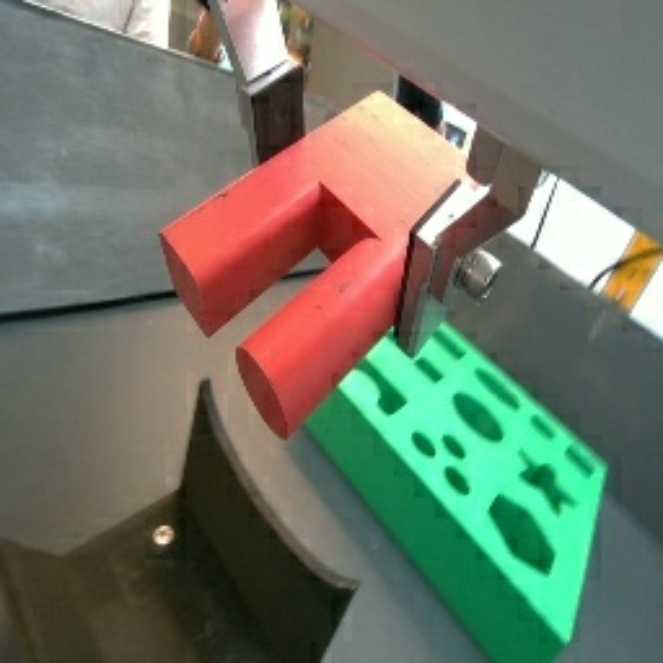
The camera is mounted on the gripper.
Pixel x=117, y=177 appears at a camera distance of 384mm.
The photo places pixel x=169, y=156 at a depth of 430mm.
The distance from the camera to pixel x=218, y=483 is 233mm.
